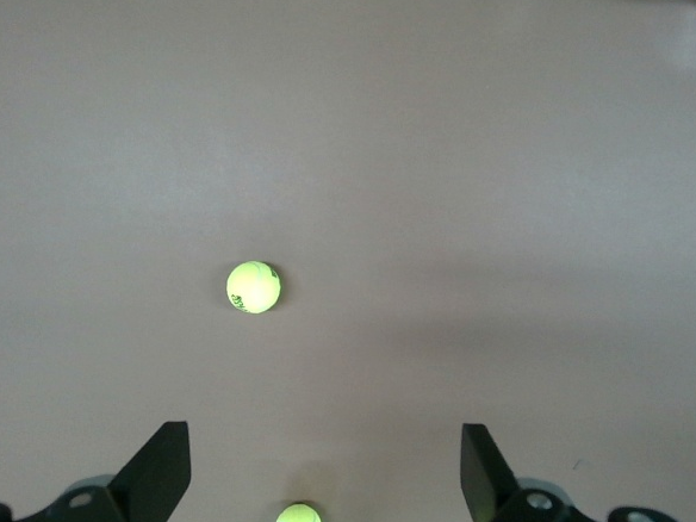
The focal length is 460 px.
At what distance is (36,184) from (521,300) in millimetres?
691

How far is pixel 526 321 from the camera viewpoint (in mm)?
658

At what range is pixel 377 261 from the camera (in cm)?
64.8

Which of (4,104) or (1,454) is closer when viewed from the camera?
(4,104)

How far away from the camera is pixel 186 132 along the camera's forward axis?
62.8cm

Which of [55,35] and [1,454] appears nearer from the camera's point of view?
[55,35]

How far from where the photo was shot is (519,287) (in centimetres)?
65.4

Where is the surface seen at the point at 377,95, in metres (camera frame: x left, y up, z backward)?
(-0.040, 0.222, -0.628)

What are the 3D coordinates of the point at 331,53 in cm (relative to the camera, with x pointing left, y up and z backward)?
(2.1, 27.7, -62.2)

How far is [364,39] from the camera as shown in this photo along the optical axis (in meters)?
0.621

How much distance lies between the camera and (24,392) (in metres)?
0.657

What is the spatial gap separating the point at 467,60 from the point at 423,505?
64.5 centimetres

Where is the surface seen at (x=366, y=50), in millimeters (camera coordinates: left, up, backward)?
(-25, 280, -623)

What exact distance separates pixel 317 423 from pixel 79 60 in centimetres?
59.3

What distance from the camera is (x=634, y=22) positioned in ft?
2.050

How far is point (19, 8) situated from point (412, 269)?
2.029 feet

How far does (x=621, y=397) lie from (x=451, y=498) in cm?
29.6

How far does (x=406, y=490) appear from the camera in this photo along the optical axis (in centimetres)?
67.9

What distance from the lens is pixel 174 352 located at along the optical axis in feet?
2.150

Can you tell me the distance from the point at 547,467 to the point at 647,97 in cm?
55.2
